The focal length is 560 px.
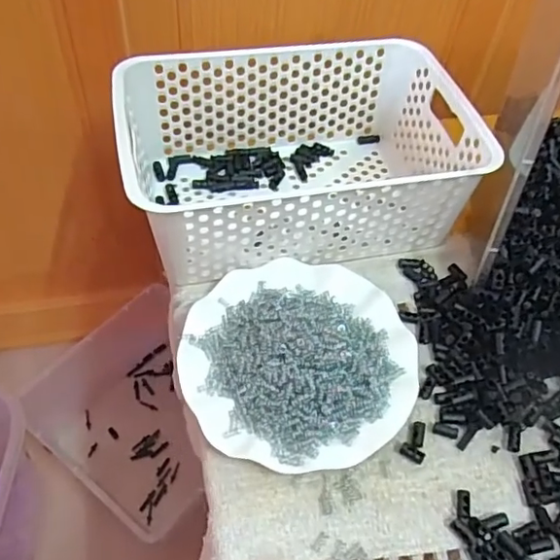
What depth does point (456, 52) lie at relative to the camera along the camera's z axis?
69.5cm

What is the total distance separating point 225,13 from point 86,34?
0.150 metres

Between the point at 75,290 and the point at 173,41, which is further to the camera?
the point at 75,290

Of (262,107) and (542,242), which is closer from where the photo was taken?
(542,242)

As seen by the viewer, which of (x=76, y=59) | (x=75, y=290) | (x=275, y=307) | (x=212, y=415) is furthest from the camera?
(x=75, y=290)

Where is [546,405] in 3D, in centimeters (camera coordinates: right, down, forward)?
(21.3, 10.0, 45.0)

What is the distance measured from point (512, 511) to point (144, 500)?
24.26 inches

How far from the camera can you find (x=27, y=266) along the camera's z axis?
2.761 ft

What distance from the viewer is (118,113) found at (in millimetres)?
470

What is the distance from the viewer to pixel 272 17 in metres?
0.633

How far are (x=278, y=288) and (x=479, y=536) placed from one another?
0.793ft

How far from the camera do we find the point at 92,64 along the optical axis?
2.040ft

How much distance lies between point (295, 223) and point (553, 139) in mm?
258

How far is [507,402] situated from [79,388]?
27.57 inches

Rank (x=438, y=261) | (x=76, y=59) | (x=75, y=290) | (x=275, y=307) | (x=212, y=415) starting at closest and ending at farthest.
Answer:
(x=212, y=415) < (x=275, y=307) < (x=438, y=261) < (x=76, y=59) < (x=75, y=290)

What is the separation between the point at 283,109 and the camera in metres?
0.592

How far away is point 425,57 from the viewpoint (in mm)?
554

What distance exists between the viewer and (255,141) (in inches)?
23.96

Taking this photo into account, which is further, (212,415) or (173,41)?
(173,41)

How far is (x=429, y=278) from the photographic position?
0.522 m

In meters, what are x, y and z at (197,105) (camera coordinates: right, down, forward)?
(-0.083, -0.176, 0.567)

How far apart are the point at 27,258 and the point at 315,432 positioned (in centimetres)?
59.6

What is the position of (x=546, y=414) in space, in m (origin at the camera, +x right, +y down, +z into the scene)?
(0.212, 0.107, 0.447)
